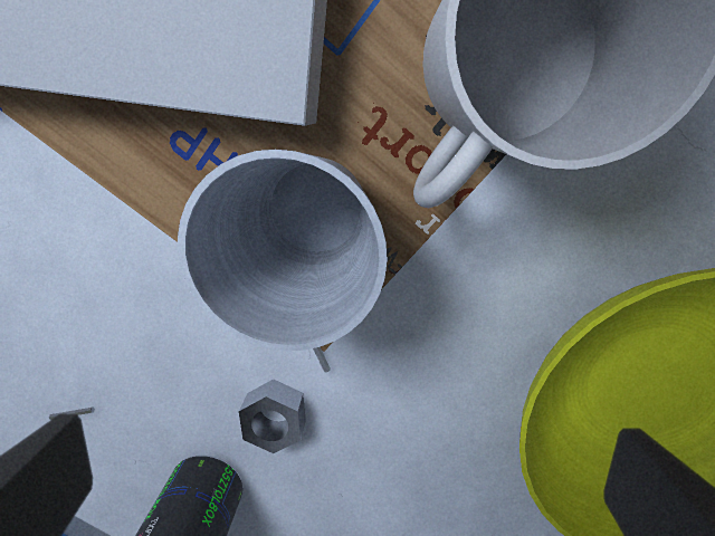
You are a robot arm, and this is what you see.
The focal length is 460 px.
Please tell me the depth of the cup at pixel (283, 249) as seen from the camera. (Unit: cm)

Approximately 26 cm.

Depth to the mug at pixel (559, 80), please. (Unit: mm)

It's roughly 236 mm from the lens.

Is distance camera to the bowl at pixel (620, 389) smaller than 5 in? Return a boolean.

false

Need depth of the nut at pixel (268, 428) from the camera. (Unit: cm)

That's 31 cm.

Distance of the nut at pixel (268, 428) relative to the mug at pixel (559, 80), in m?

That's roughly 0.27 m.

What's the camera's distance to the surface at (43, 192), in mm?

Close to 277 mm.

